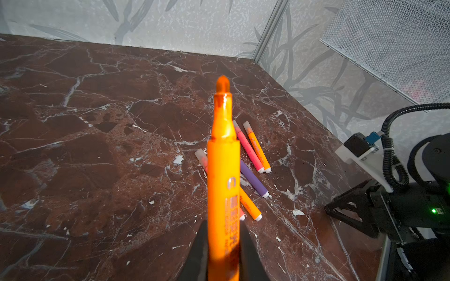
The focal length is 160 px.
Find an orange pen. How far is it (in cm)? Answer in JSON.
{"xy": [224, 145], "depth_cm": 6.2}
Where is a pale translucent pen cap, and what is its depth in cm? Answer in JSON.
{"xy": [247, 126], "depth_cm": 39.4}
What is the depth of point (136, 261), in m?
0.177
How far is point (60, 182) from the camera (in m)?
0.195
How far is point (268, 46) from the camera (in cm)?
76.5
